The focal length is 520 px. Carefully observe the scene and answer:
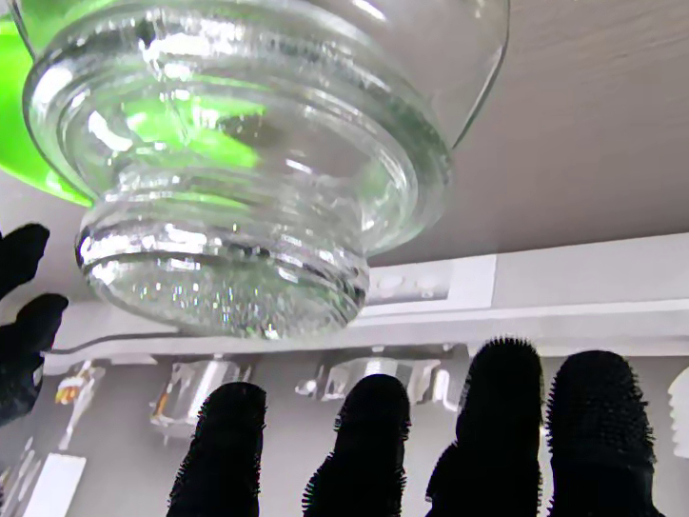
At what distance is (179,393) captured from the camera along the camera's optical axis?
0.562 meters

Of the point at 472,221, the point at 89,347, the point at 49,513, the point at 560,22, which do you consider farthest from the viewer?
the point at 89,347

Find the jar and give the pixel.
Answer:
(248, 146)

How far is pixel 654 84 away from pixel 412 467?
0.310 metres

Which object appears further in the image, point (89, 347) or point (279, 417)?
point (89, 347)

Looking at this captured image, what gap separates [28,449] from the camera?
645 millimetres

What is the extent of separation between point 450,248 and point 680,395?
22.2cm

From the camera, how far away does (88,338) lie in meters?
0.723

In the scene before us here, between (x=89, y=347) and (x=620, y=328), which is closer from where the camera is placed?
(x=620, y=328)

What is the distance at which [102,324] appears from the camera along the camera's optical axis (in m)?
0.728

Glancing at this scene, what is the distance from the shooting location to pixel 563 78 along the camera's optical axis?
0.294 m

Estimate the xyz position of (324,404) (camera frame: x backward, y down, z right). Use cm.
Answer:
(-48.6, 13.8, -2.0)

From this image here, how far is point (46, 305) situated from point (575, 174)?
356 millimetres

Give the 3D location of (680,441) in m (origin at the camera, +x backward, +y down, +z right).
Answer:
(-0.345, 0.120, 0.219)

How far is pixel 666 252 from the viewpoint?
1.378 feet

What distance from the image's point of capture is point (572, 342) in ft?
1.366

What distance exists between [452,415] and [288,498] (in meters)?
0.160

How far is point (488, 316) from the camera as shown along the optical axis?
462mm
